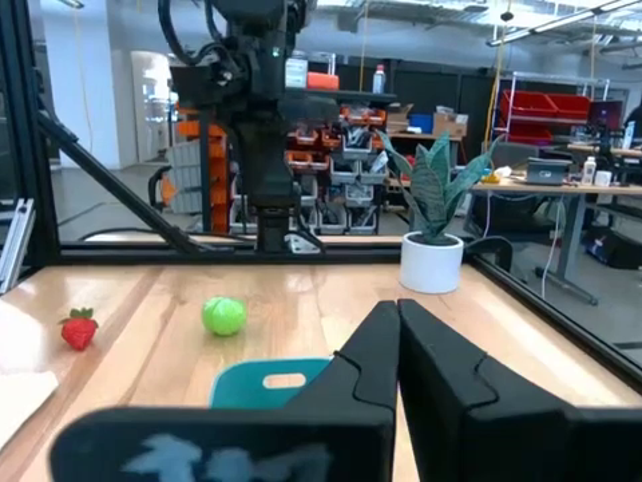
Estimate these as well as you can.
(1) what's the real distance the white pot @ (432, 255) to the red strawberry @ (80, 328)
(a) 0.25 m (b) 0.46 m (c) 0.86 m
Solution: (b) 0.46 m
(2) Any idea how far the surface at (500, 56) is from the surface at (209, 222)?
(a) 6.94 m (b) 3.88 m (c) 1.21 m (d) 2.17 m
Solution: (b) 3.88 m
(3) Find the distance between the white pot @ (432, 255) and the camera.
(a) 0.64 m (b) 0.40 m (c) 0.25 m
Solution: (a) 0.64 m
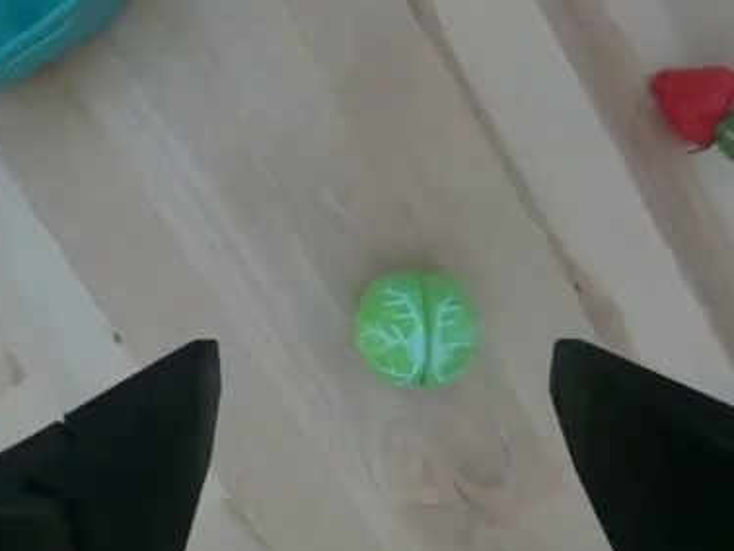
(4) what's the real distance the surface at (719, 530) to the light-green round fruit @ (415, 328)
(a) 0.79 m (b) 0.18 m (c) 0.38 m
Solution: (b) 0.18 m
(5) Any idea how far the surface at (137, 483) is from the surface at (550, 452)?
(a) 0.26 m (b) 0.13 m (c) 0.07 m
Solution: (a) 0.26 m
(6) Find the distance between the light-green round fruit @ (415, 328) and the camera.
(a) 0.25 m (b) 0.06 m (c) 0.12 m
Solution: (a) 0.25 m
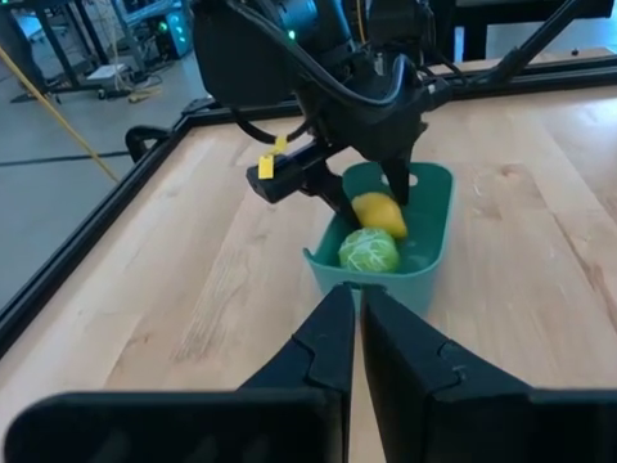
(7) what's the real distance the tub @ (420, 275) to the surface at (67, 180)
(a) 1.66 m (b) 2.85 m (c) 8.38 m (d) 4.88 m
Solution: (b) 2.85 m
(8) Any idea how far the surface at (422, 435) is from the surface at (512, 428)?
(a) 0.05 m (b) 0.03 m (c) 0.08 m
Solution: (b) 0.03 m
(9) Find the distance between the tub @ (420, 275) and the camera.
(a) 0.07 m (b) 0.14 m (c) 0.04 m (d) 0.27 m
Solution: (d) 0.27 m
